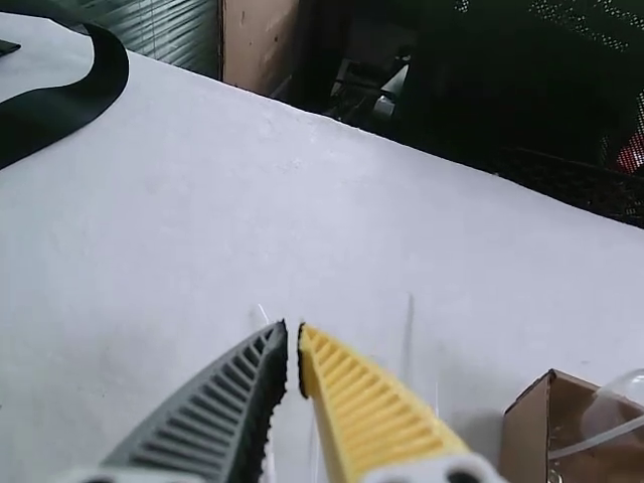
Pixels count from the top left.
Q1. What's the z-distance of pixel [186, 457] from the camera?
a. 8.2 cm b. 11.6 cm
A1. a.

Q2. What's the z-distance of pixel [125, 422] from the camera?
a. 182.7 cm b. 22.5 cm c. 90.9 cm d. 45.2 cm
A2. b.

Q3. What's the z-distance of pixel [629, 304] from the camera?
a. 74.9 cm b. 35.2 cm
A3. b.

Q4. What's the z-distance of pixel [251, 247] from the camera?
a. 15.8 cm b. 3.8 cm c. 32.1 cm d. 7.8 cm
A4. c.

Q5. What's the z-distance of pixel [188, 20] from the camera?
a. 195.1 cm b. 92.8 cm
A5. b.

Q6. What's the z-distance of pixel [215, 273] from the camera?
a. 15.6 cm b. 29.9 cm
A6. b.

